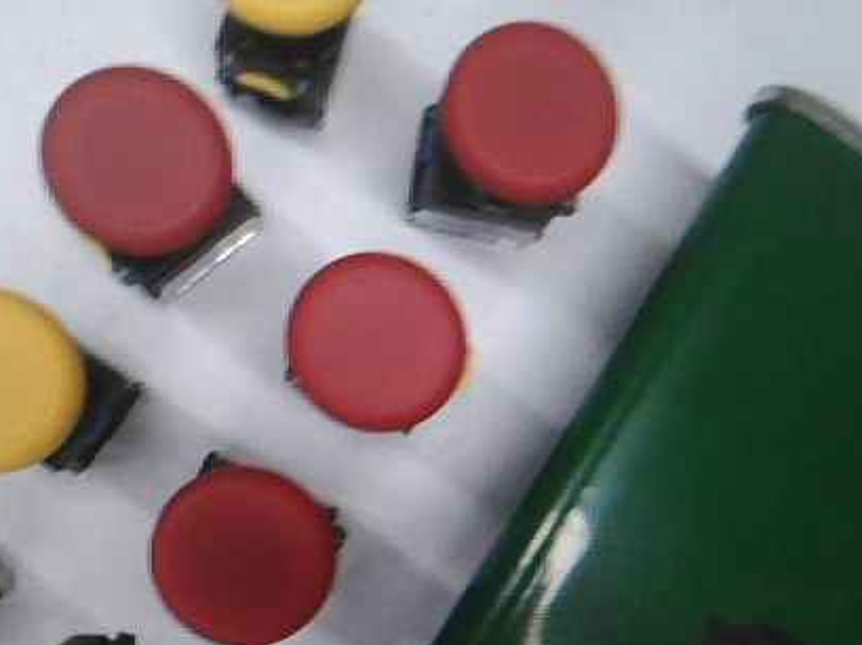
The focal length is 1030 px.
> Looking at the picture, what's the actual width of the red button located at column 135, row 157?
3.8 cm
